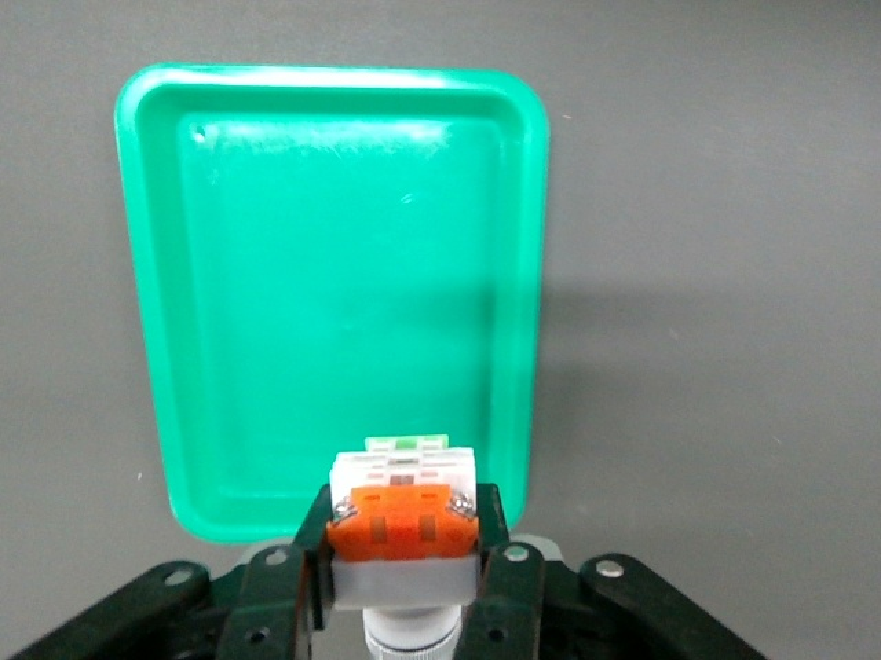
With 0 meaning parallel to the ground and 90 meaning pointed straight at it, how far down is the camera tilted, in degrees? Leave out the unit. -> 74
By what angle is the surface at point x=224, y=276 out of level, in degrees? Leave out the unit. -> 1
